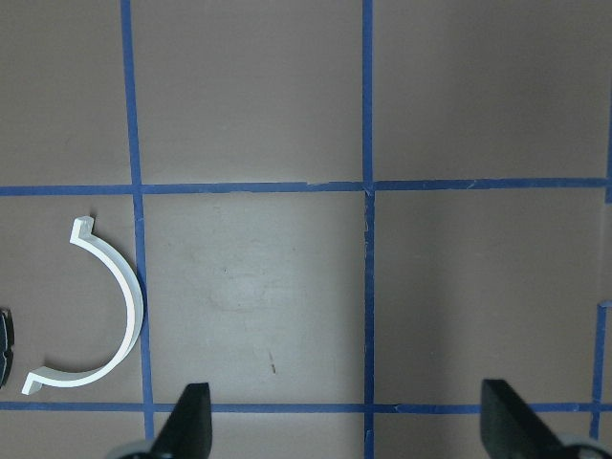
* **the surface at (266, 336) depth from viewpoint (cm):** 47.4
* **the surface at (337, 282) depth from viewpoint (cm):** 46.4
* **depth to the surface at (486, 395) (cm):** 14.0
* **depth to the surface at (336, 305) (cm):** 46.7
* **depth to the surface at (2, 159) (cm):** 46.0
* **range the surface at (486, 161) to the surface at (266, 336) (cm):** 29.0
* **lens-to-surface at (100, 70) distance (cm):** 44.6
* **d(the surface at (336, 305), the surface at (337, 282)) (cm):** 2.5
